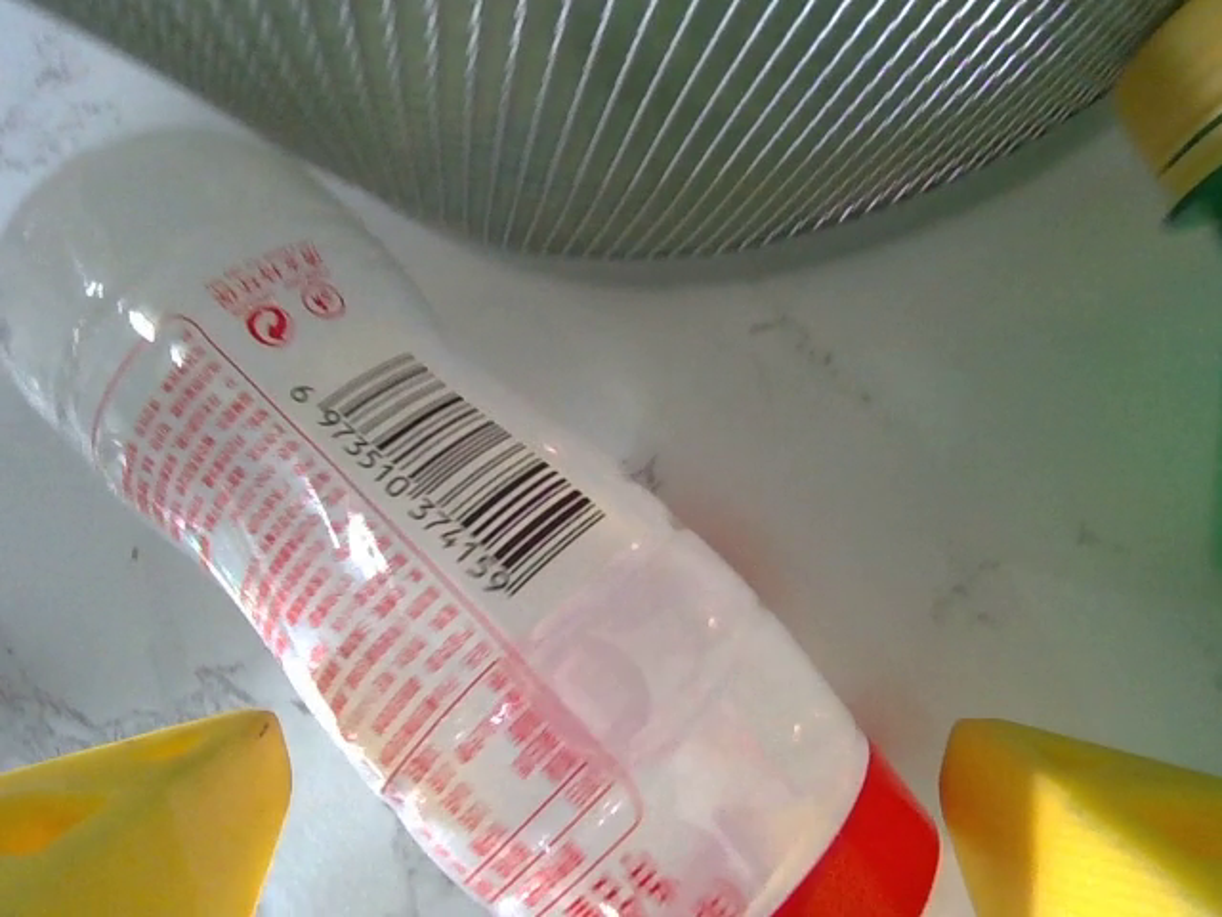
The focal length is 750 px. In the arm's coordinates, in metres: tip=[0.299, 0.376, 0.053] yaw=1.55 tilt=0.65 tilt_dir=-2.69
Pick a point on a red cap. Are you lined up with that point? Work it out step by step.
Red cap: pixel (863, 853)
Going straight down, the gripper lands at: (615, 755)
Error right in the picture ≈ 0.029 m
Error up in the picture ≈ -0.006 m
Picture right, in the arm's axes = (cos(yaw), sin(yaw)) = (cos(1.55), sin(1.55)) = (0.021, 1.000)
Picture up, in the arm's axes = (-sin(yaw), cos(yaw)) = (-1.000, 0.021)
Move = error right * picture right + error up * picture up = 0.029 * (0.021, 1.000) + (-0.006) * (-1.000, 0.021) = (0.007, 0.029) m
Goal = tip + move = (0.299, 0.376) + (0.007, 0.029) = (0.306, 0.405) m
Distance to move = sqrt(0.007^2 + 0.029^2) = 0.030 m
Lined up (within 0.02 m)? 0.030 >= 0.02, so no
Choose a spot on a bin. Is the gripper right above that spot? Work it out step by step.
Bin: pixel (726, 134)
Going straight down, the gripper lands at: (615, 755)
Error right in the picture ≈ 0.018 m
Error up in the picture ≈ 0.072 m
Picture right, in the arm's axes = (cos(yaw), sin(yaw)) = (cos(1.55), sin(1.55)) = (0.021, 1.000)
Picture up, in the arm's axes = (-sin(yaw), cos(yaw)) = (-1.000, 0.021)
Move = error right * picture right + error up * picture up = 0.018 * (0.021, 1.000) + 0.072 * (-1.000, 0.021) = (-0.072, 0.020) m
Goal = tip + move = (0.299, 0.376) + (-0.072, 0.020) = (0.227, 0.396) m
Distance to move = sqrt((-0.072)^2 + 0.020^2) = 0.075 m
Lined up (within 0.02 m)? 0.075 >= 0.02, so no
